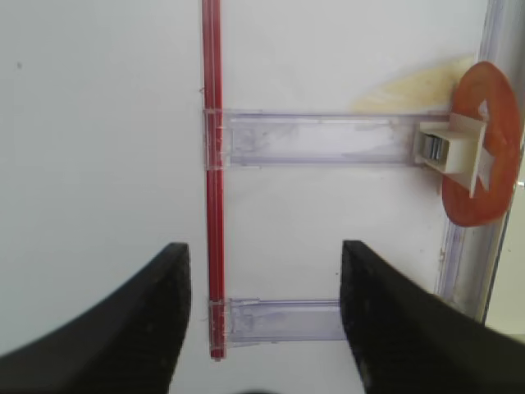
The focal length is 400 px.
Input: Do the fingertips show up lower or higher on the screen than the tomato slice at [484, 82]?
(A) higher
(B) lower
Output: B
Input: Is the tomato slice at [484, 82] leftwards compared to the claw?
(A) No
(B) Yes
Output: A
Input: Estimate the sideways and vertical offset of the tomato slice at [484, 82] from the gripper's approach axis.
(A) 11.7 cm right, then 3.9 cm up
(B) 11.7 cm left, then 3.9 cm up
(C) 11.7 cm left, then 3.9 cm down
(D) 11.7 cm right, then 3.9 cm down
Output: A
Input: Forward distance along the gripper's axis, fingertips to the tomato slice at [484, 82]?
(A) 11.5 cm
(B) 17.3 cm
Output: A
